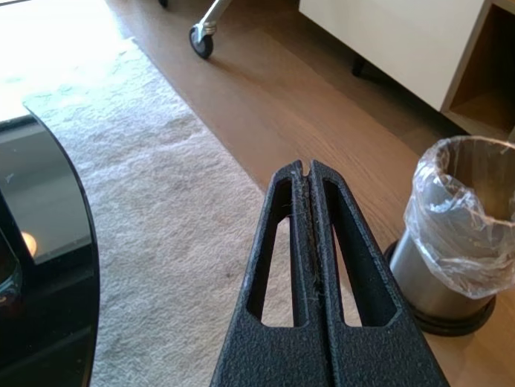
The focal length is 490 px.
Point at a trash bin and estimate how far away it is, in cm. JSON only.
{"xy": [503, 225], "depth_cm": 68.0}
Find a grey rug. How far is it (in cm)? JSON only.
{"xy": [176, 199], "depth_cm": 109.9}
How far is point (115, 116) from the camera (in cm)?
128.6
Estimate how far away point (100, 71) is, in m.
1.423
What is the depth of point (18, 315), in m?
0.397
